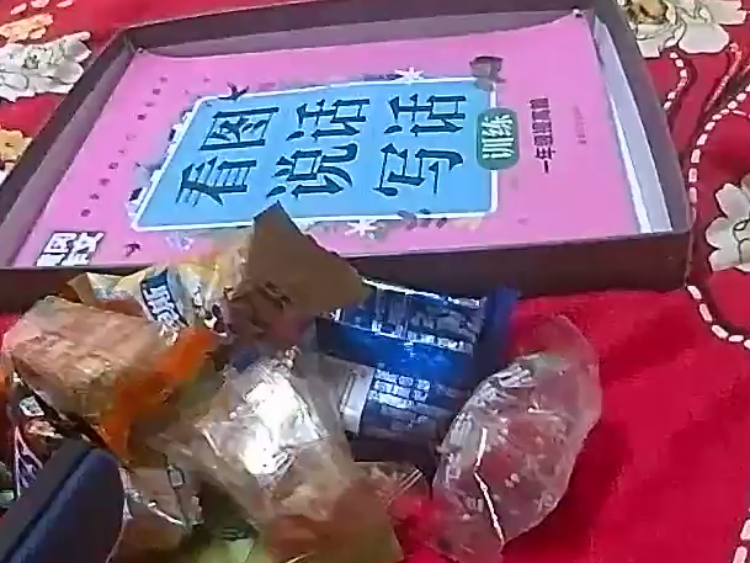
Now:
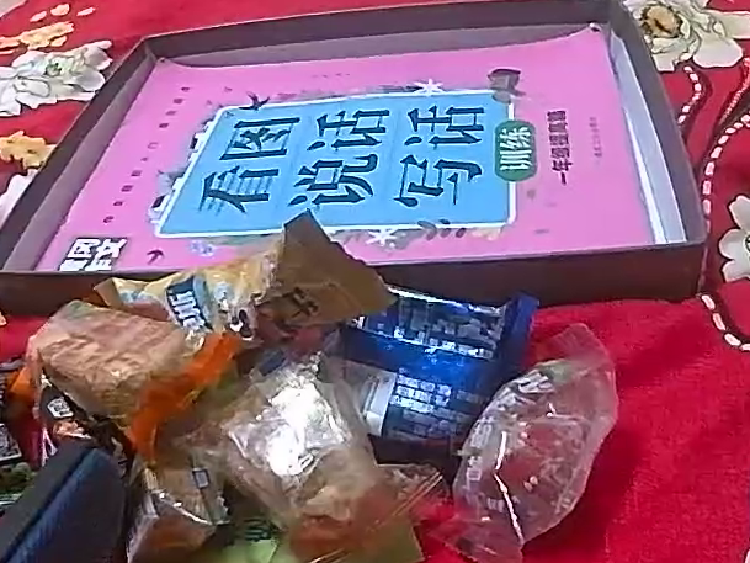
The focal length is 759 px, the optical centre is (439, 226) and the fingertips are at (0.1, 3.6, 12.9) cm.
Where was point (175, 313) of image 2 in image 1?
[149, 308]
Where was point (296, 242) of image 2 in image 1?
[266, 235]
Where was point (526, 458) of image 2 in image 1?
[507, 455]
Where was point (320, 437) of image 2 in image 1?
[295, 435]
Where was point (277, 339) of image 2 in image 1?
[251, 334]
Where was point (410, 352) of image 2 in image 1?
[388, 347]
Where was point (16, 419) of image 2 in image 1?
out of view
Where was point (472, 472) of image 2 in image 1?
[451, 470]
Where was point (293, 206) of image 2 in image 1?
[269, 197]
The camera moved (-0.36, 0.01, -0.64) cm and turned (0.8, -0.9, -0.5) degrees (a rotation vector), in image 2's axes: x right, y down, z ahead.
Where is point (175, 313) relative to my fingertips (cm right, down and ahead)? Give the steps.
Same point in image 1: (149, 308)
Lens distortion: too large to triangulate
Depth ≈ 25.4 cm
Right of the camera ≈ -9.3 cm
Down from the camera ≈ 3.0 cm
Offset = (right, down, depth) - fingertips = (-9.3, 3.0, 25.4) - (0.1, 3.6, 12.9) = (-9.4, -0.6, 12.5) cm
If I closed now, would that point be between the fingertips? no
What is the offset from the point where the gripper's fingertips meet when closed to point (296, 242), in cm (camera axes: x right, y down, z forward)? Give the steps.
Same point in image 1: (266, 235)
Lens distortion: small
Corrected for the turn = (266, 235) rotated by (-0.8, 0.9, 0.5) degrees = (278, 244)
Disparity in x = 278 - 296 = -18 px
Pixels from centre = 278 - 439 = -161 px
Depth = (focal length * move right - pixels from centre * move ahead) / disparity = (759 * (-0.36) - (-161) * (-0.64)) / (-18) = (-273.24 - 103.04) / (-18) = -376.28 / (-18) = 20.9 cm
Right of the camera = (x - centre x) * depth / focal length = (296 - 439) * 20.9 / 759 = -3.9 cm
Down from the camera = (y - centre y) * depth / focal length = (242 - 226) * 20.9 / 759 = 0.4 cm
Offset = (right, down, depth) - fingertips = (-3.9, 0.4, 20.9) - (0.1, 3.6, 12.9) = (-4.0, -3.2, 8.0) cm
If I closed now, would that point be between the fingertips? no
